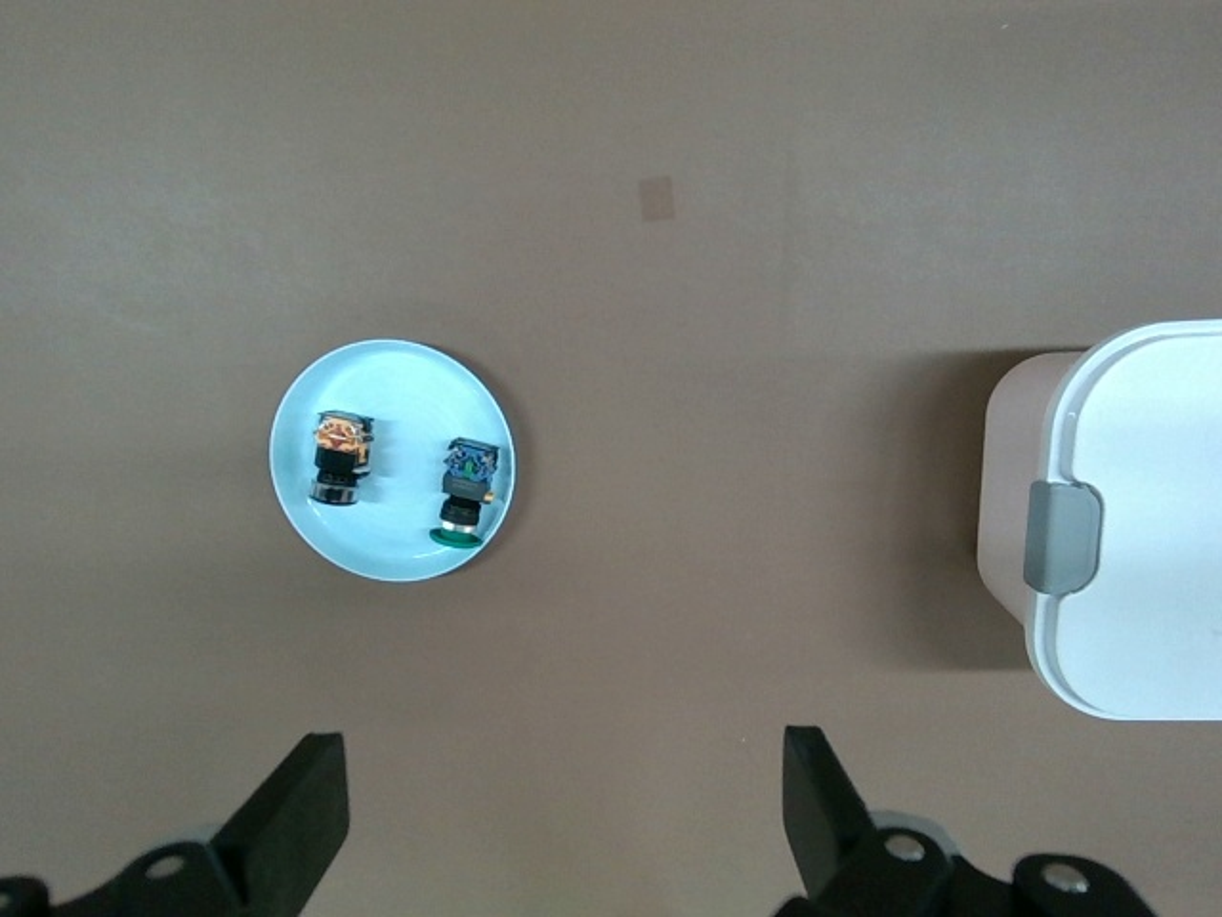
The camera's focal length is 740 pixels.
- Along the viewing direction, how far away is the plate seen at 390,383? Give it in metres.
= 0.563
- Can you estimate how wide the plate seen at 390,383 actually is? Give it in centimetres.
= 19.0
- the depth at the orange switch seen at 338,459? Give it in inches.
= 21.6
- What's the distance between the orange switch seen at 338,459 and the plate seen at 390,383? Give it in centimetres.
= 6.9
